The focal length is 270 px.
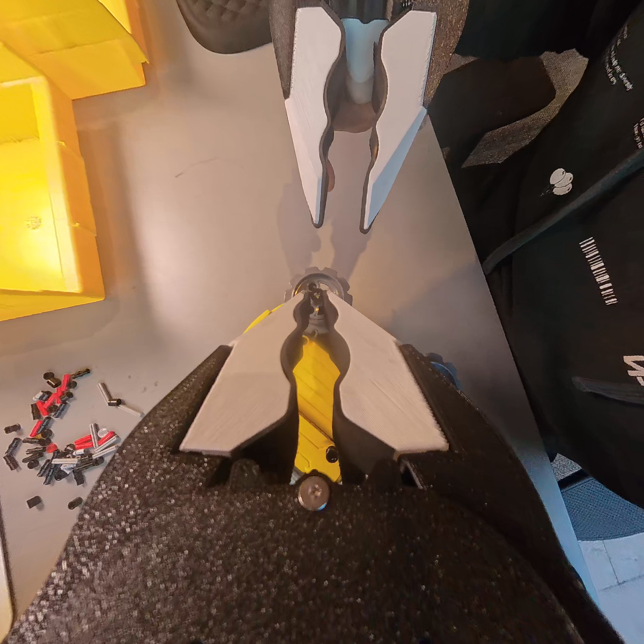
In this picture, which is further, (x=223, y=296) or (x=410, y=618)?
(x=223, y=296)

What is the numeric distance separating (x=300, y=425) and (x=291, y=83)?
0.616 ft

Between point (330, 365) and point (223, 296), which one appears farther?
point (223, 296)

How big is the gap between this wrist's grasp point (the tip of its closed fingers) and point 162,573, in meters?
0.125

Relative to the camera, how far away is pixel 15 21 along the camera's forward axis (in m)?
0.213

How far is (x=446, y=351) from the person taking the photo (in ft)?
0.922

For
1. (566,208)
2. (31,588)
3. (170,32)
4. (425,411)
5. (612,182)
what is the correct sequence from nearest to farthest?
(425,411) → (612,182) → (566,208) → (31,588) → (170,32)

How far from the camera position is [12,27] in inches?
8.51

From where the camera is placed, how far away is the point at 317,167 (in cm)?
14.4

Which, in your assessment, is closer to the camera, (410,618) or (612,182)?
(410,618)

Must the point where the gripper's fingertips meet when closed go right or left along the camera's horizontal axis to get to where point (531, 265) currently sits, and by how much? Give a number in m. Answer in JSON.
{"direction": "right", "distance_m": 0.182}

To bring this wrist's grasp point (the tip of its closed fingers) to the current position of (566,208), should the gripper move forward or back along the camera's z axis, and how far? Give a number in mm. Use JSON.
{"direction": "forward", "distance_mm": 44}

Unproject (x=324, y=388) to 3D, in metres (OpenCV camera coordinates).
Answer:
(0.002, 0.043, 0.174)

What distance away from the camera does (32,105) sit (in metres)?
0.255

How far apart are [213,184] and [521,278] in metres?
0.320

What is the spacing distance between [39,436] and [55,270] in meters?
0.165

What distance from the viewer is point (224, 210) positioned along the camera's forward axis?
0.943 ft

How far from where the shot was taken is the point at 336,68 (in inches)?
5.43

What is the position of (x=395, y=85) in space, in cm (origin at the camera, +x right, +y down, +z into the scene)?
(3.7, -11.8, 13.4)

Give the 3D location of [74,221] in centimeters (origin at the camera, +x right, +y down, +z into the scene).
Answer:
(-21.4, -8.7, 23.4)

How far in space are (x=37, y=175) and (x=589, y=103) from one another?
49.7cm

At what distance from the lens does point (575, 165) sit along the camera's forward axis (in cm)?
20.0

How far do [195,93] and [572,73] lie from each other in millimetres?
1406

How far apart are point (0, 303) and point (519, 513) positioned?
32.8 cm

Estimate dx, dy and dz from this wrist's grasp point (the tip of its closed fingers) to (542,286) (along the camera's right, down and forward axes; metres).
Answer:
(0.185, -0.016, 0.074)

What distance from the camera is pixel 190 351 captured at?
277mm

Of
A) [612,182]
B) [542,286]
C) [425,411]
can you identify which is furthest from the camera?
[542,286]
